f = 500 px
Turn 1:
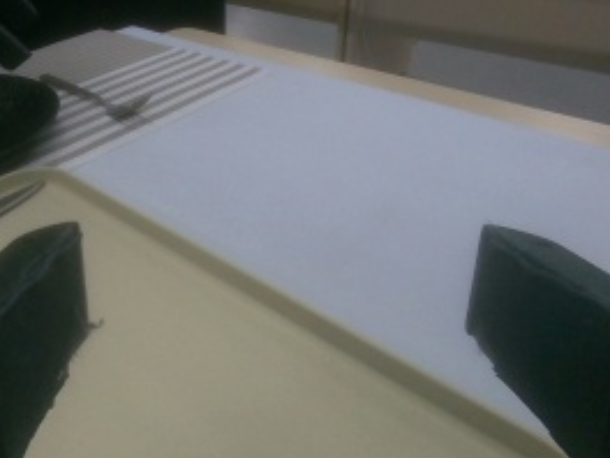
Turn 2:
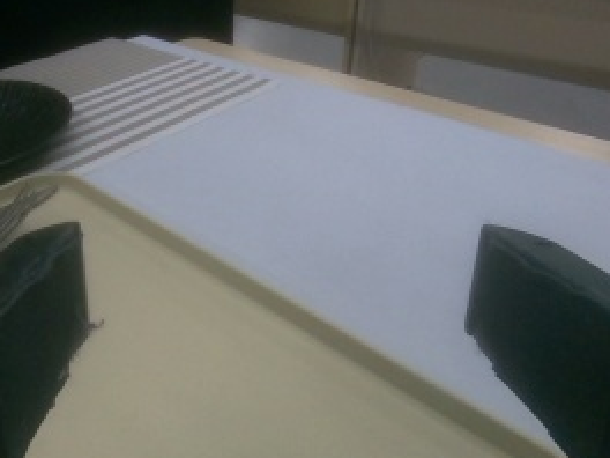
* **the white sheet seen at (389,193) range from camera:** 15.2 inches
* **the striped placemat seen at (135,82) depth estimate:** 20.3 inches
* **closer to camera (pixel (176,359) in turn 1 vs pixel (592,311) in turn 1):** pixel (592,311) in turn 1
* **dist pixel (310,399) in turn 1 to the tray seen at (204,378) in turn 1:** 1.9 inches
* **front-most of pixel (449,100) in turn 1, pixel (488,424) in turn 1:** pixel (488,424) in turn 1
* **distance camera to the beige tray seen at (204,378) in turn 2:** 9.3 inches
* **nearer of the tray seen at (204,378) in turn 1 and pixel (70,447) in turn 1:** pixel (70,447) in turn 1
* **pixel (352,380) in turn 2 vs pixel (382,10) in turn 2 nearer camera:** pixel (352,380) in turn 2
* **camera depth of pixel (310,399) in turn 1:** 9.0 inches
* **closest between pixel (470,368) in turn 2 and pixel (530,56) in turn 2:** pixel (470,368) in turn 2
